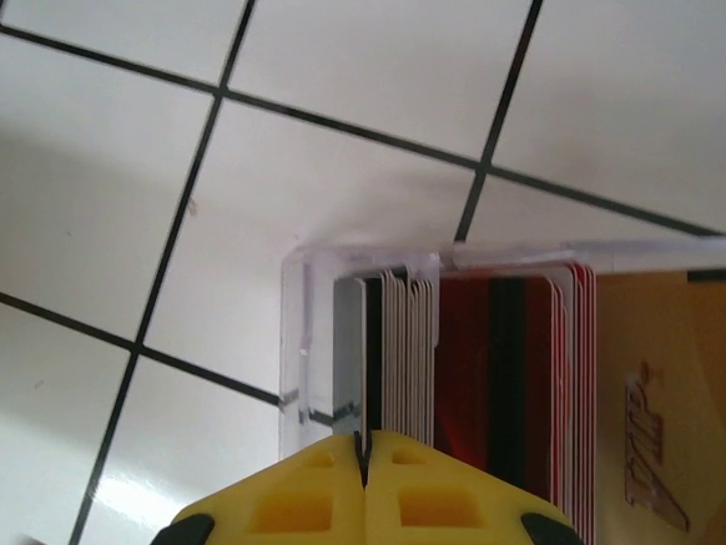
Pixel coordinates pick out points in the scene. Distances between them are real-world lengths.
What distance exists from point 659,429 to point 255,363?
12.4cm

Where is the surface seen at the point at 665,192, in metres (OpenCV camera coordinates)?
(0.100, -0.026, 0.164)

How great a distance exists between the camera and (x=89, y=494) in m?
0.18

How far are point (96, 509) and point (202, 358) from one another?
0.07m

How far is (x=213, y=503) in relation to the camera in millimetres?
66

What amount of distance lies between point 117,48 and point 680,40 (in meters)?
0.20

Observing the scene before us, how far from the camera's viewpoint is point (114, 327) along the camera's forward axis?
182mm

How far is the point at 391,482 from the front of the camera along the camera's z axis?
2.80 inches

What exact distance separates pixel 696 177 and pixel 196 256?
0.570 feet

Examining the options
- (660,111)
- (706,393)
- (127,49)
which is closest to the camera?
(706,393)

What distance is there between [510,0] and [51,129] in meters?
0.18

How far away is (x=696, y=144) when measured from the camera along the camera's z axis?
16.4 cm

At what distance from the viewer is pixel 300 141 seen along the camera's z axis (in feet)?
0.58

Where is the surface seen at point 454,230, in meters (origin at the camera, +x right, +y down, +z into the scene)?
(0.032, -0.015, 0.171)

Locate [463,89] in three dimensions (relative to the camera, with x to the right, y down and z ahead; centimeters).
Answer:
(3.5, -6.4, 17.3)

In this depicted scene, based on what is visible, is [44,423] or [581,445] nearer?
[581,445]

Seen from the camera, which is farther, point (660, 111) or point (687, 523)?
point (660, 111)

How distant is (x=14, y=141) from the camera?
0.622 ft

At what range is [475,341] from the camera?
0.12m

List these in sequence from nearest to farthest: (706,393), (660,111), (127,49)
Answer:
(706,393) < (660,111) < (127,49)

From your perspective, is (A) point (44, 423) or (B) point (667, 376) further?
(A) point (44, 423)

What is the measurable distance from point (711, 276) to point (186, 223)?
0.521ft

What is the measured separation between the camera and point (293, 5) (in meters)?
0.18
